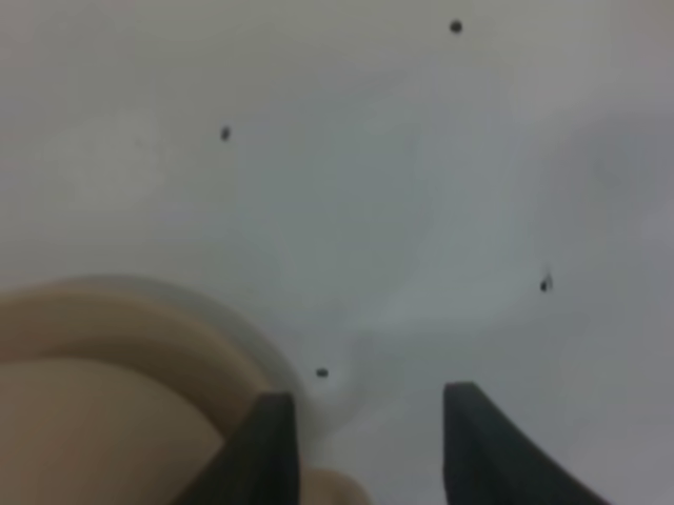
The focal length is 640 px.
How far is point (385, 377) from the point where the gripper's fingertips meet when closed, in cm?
4.6

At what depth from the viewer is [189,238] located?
0.524 feet

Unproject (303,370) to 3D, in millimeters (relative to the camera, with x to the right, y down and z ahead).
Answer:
(-9, 30, 164)

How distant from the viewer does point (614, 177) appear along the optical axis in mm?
159

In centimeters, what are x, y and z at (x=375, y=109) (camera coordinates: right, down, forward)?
(0.9, -3.5, 15.6)

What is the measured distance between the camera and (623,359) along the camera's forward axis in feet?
0.54

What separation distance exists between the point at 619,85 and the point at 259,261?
0.10m

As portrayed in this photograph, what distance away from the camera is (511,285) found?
162 mm

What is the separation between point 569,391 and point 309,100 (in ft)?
0.33

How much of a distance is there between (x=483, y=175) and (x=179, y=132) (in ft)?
0.25

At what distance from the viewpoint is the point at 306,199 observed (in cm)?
15.9

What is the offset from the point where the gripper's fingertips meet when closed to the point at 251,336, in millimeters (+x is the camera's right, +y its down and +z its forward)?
(-25, -9, 43)

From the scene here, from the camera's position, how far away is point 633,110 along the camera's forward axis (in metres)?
0.16

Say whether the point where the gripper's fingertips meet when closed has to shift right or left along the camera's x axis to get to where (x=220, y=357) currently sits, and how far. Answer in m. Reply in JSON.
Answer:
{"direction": "left", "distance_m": 0.033}

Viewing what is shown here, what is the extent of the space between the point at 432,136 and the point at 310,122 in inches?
1.18

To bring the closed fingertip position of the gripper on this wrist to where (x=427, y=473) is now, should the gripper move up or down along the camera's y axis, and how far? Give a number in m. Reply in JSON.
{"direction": "down", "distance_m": 0.028}

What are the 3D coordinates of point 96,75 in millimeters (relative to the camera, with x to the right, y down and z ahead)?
(-58, -43, 154)

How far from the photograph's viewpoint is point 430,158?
158mm

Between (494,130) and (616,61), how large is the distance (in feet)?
0.11

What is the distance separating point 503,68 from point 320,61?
4.4cm

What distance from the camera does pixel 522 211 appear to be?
0.16 metres

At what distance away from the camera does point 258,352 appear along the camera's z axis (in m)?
0.16
